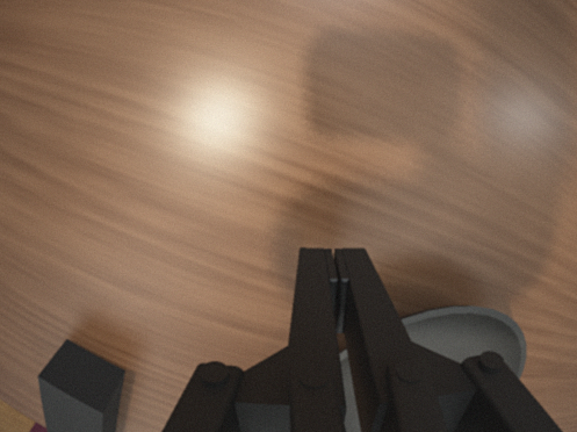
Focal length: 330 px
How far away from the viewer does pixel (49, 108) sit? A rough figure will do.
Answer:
99 mm
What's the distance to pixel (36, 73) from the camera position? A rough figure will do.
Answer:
95 mm
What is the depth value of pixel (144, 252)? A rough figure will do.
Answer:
117 mm
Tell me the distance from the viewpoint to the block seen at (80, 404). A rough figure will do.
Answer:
111 mm
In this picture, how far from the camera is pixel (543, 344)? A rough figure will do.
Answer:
135 mm
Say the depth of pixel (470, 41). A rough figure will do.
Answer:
90 mm
